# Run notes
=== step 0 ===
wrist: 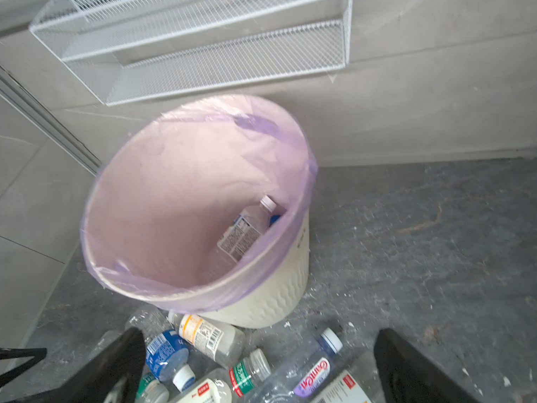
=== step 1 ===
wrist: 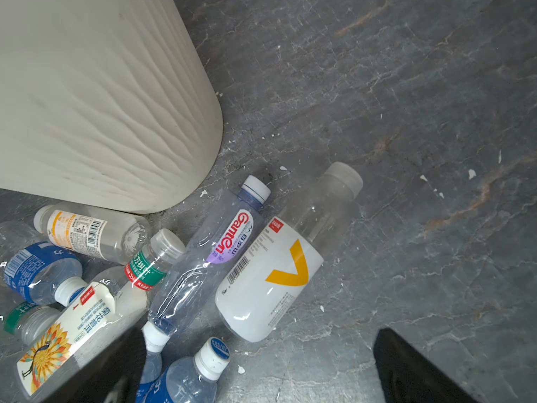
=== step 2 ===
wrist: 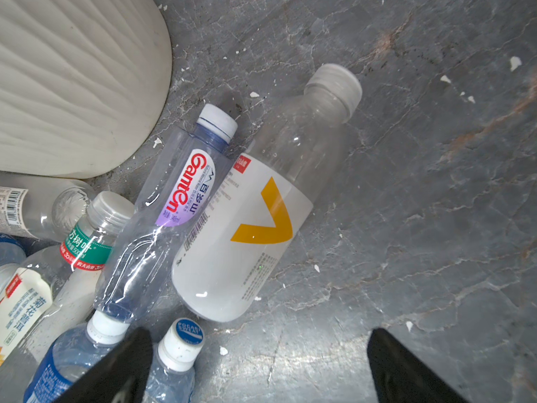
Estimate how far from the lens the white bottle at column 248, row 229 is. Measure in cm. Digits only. 15.0
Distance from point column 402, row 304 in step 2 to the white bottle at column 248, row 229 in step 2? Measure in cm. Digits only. 13.9
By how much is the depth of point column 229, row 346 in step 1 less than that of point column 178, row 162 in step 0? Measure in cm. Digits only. 11.2
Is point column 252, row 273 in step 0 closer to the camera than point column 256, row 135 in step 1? Yes.
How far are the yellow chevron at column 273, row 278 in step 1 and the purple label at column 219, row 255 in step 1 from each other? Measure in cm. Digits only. 6.5
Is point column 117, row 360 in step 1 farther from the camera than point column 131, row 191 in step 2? No.
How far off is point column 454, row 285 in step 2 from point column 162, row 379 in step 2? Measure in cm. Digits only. 23.1
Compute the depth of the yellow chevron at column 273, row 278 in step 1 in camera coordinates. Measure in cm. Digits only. 21.4
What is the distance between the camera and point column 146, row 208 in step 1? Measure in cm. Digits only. 30.0
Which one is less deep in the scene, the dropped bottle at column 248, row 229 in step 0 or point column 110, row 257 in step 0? point column 110, row 257 in step 0
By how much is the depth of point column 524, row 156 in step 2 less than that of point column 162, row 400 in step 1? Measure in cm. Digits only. 3.0
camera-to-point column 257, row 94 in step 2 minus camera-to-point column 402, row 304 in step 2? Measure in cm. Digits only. 3.9
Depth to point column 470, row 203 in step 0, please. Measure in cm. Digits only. 48.4
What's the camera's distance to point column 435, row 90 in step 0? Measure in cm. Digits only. 45.8
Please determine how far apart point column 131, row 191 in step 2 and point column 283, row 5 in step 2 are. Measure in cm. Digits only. 23.3
